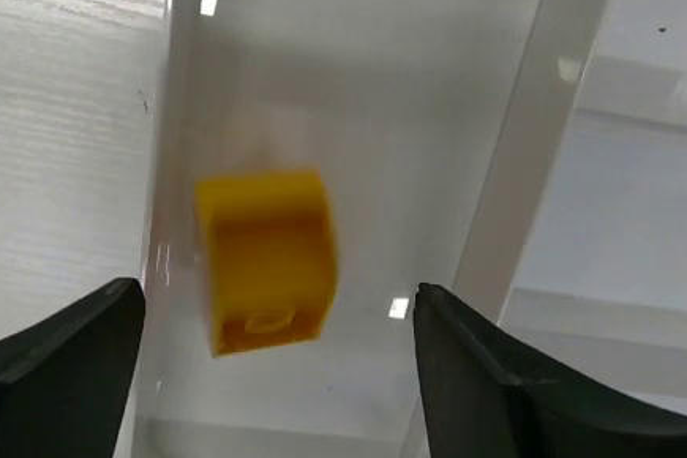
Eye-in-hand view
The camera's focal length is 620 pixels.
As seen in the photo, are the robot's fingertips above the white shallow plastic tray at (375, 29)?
No.
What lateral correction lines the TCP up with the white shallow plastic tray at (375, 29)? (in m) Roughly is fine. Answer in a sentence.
The lateral offset of the white shallow plastic tray at (375, 29) from the gripper fingertips is 0.03 m right.
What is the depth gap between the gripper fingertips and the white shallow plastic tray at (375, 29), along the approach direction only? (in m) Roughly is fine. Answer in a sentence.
The axial distance from the jaws to the white shallow plastic tray at (375, 29) is 0.08 m.
